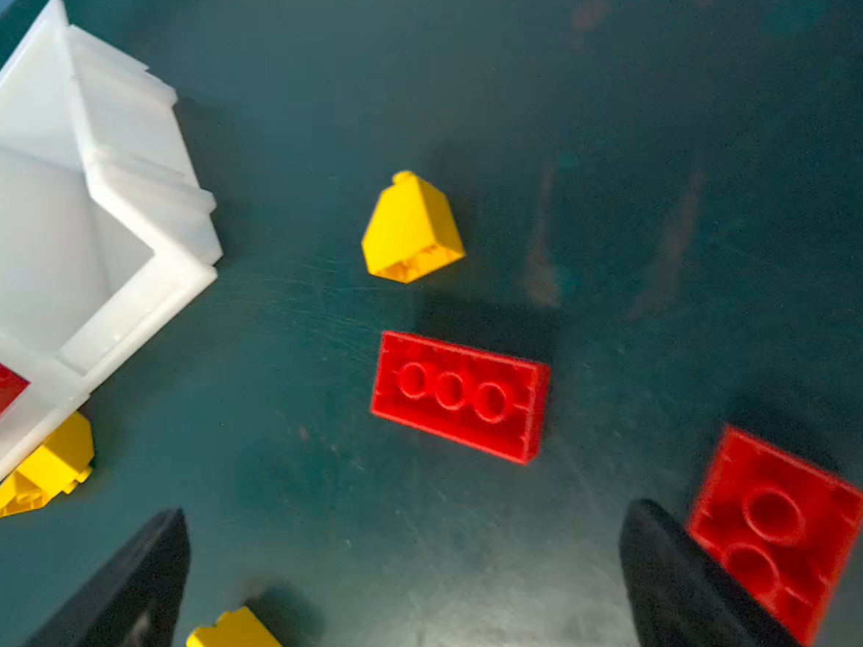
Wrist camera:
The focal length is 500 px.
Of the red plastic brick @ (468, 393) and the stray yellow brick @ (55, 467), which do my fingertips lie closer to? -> The red plastic brick.
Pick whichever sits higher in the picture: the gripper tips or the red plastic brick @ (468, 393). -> The red plastic brick @ (468, 393).
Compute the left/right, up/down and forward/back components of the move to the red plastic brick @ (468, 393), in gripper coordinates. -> 3.4 cm right, 4.1 cm down and 8.3 cm forward.
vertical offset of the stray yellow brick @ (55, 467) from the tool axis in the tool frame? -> 16.5 cm down.
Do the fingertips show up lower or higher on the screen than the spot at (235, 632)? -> Higher.
